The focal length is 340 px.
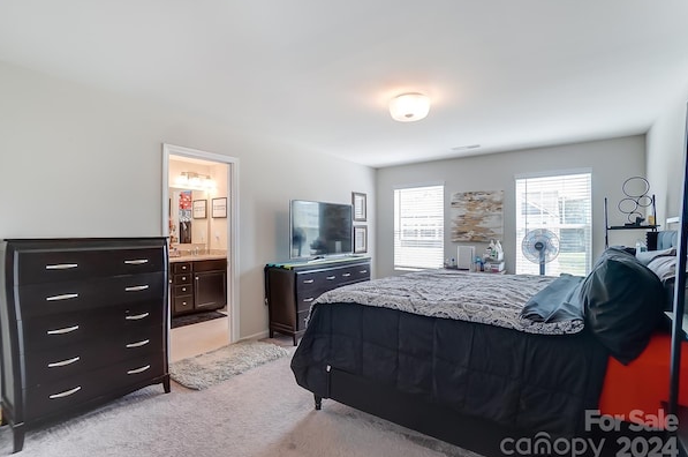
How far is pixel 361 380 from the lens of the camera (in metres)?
2.22

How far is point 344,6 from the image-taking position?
175 centimetres

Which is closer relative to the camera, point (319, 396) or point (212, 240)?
point (319, 396)

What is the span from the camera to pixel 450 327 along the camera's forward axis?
1896 millimetres

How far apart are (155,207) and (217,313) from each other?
2628 mm

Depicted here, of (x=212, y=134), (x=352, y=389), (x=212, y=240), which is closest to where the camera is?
(x=352, y=389)

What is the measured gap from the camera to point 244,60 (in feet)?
7.49

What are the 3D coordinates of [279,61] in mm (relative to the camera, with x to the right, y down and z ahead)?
(-441, -1127, 2304)

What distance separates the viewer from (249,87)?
271 centimetres

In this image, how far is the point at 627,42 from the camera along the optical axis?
7.02ft

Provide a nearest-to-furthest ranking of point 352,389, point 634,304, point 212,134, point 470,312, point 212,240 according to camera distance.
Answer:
point 634,304
point 470,312
point 352,389
point 212,134
point 212,240

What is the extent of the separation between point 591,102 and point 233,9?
3.11m

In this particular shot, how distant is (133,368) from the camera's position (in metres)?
2.48

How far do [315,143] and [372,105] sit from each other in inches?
60.8

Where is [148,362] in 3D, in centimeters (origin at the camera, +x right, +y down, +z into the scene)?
(-151, 103, 256)

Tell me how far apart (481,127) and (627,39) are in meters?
1.73

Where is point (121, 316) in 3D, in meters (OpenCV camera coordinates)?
(-1.63, 0.64, 2.43)

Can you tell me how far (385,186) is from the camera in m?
6.19

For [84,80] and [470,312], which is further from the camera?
[84,80]

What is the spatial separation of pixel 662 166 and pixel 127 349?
4.87 metres

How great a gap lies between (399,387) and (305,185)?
3.24 meters

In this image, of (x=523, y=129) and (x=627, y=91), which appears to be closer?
(x=627, y=91)

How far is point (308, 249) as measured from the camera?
14.4 ft
